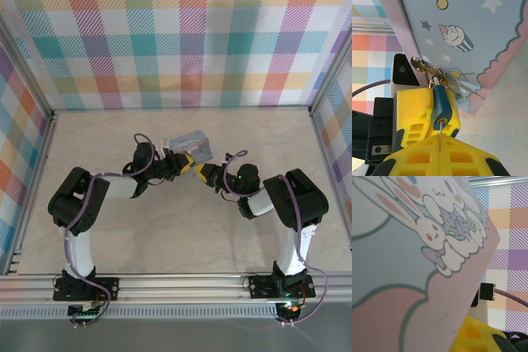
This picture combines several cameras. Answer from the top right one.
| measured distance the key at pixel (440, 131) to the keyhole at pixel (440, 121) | 0.7 centimeters |
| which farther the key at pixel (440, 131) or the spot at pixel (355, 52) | the spot at pixel (355, 52) |
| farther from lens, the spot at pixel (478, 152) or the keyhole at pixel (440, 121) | the keyhole at pixel (440, 121) |
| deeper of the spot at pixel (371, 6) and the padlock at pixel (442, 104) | the spot at pixel (371, 6) |
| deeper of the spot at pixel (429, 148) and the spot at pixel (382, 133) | the spot at pixel (382, 133) |
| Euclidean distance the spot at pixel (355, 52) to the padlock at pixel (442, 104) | 81.0 centimeters |
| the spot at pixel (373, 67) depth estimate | 74.5 centimeters |
